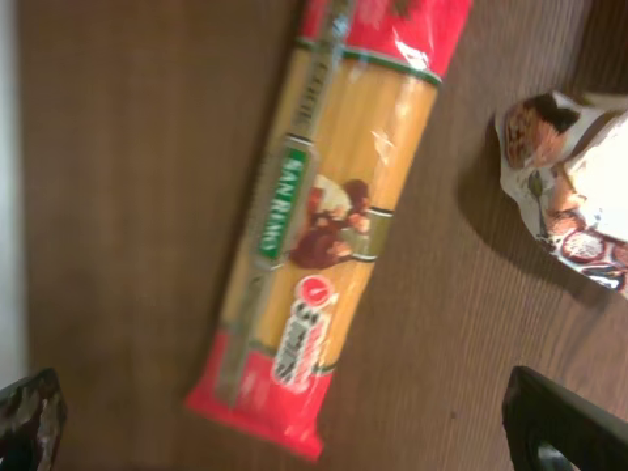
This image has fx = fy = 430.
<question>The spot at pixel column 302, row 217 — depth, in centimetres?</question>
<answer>24.7 centimetres</answer>
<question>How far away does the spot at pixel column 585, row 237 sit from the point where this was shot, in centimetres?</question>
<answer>22.0 centimetres</answer>
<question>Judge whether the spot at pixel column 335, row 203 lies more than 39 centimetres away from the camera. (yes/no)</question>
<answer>no</answer>
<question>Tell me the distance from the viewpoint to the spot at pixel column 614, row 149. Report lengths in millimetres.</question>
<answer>198 millimetres</answer>
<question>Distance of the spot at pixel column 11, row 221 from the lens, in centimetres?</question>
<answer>32.9 centimetres</answer>
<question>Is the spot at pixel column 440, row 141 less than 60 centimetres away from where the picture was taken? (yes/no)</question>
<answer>yes</answer>
